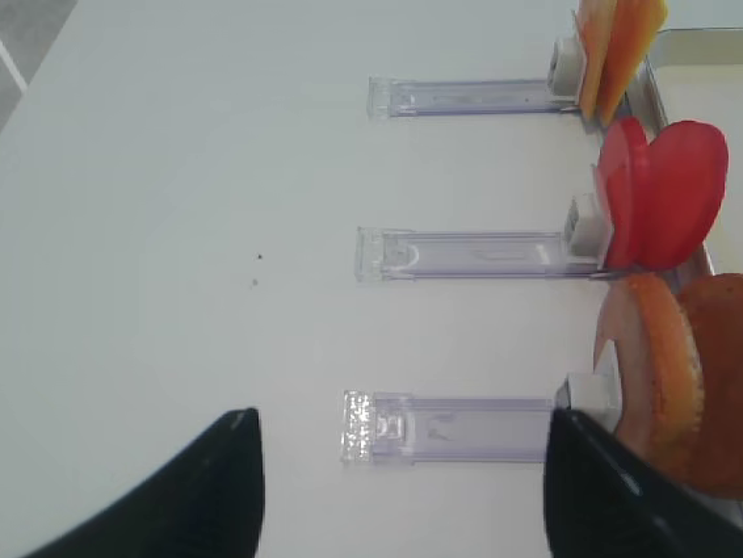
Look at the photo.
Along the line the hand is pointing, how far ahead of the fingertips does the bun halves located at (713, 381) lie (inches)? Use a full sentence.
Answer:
For the fingertips to be even with the bun halves located at (713, 381), the arm must advance 5.5 inches.
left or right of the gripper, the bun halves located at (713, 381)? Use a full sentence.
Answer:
Compared with the jaws, the bun halves located at (713, 381) are off to the right.
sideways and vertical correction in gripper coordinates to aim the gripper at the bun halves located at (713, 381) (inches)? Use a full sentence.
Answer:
The alignment correction needed for the bun halves located at (713, 381) in the gripper frame is 5.3 inches to the right and 2.7 inches down.
